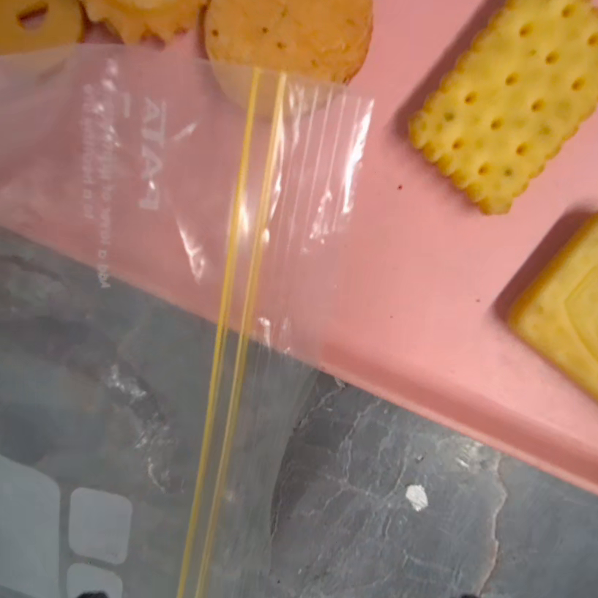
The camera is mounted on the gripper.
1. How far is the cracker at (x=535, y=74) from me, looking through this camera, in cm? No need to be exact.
12 cm
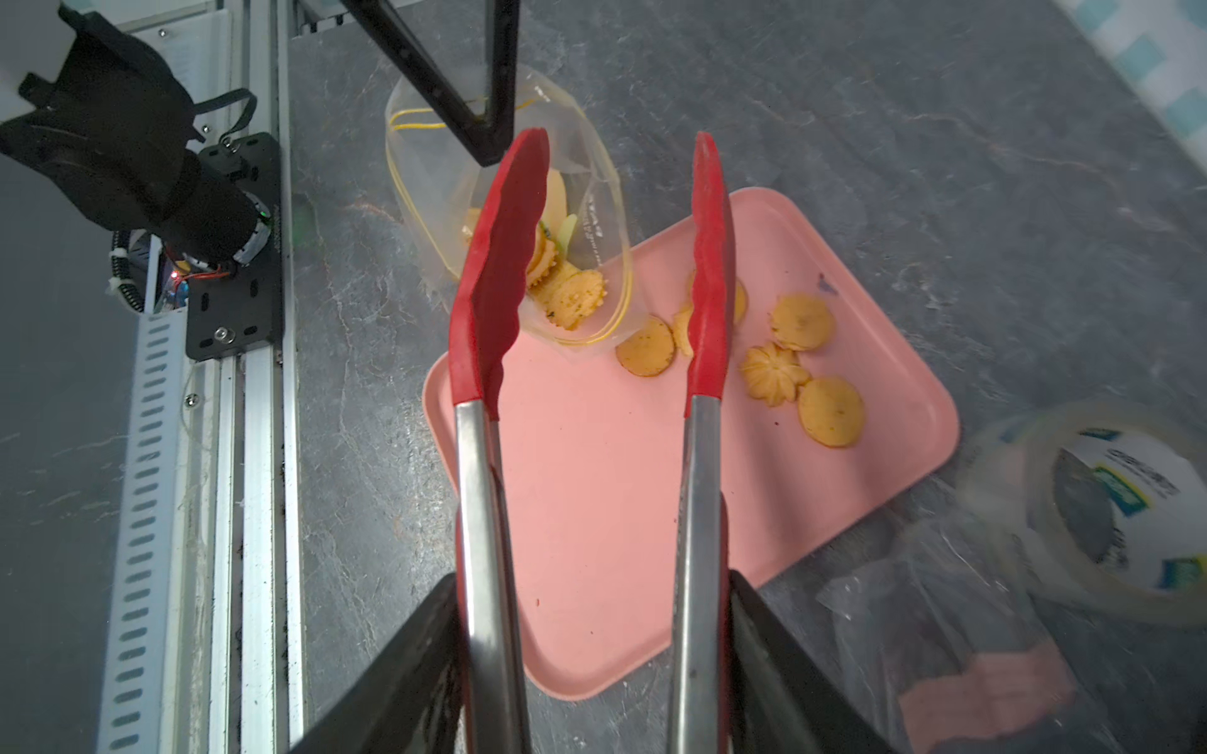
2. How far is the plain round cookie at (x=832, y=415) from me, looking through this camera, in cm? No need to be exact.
28 cm
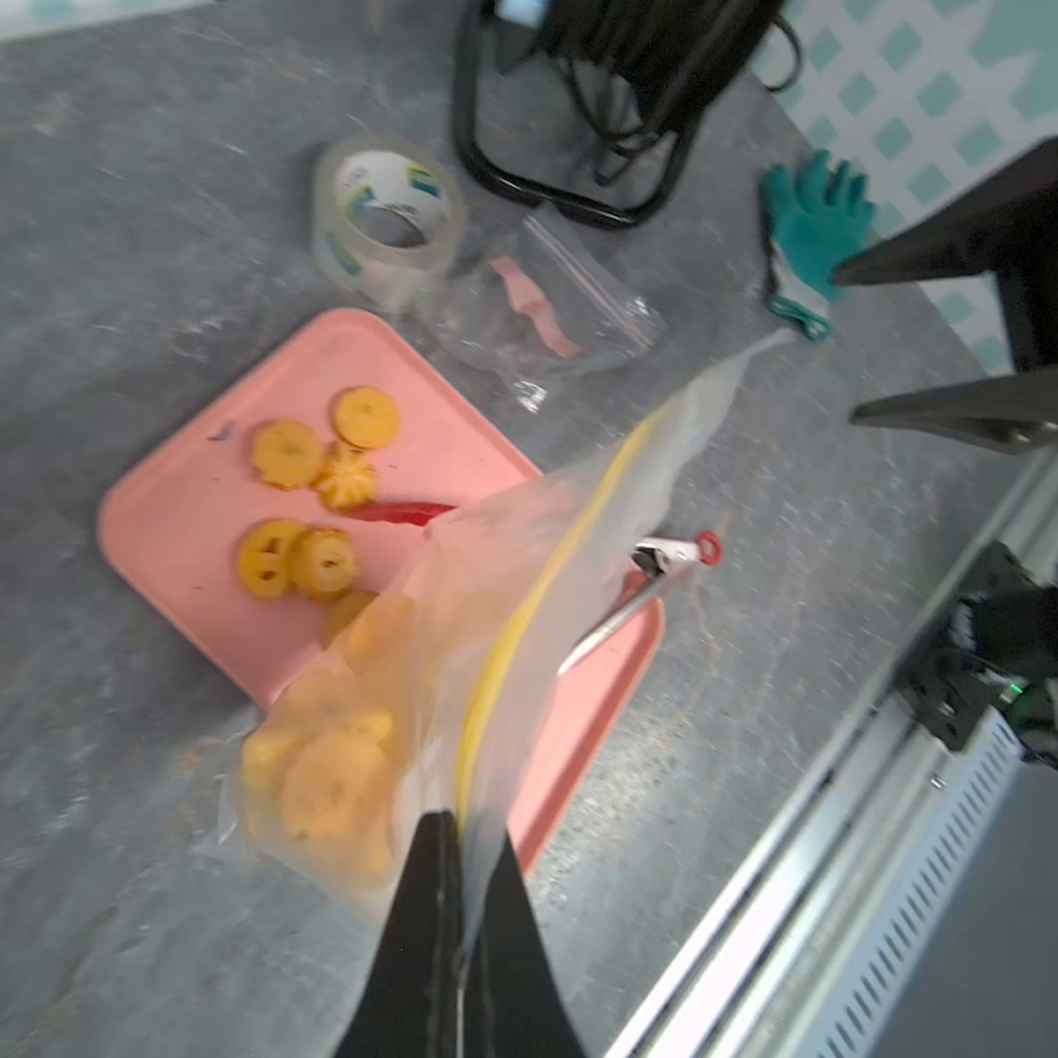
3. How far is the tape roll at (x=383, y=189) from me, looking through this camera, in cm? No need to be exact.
43 cm
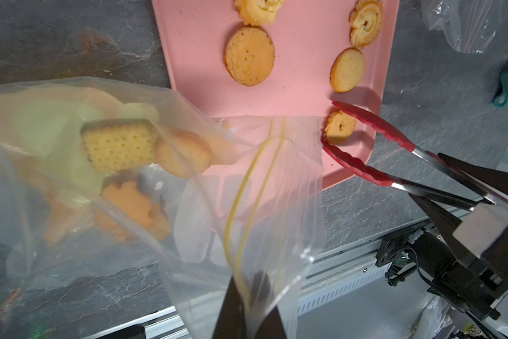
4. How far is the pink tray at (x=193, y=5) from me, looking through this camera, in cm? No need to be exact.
17 cm
